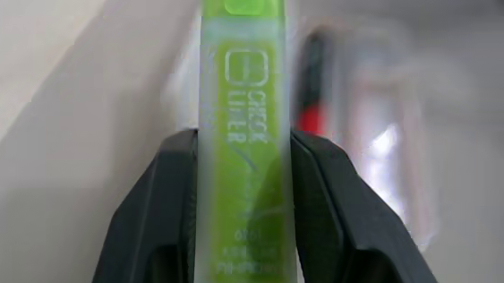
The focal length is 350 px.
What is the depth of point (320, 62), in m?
0.270
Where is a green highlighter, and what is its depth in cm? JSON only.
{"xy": [246, 126], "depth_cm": 8.4}
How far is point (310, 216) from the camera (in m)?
0.071
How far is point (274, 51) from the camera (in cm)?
9.0
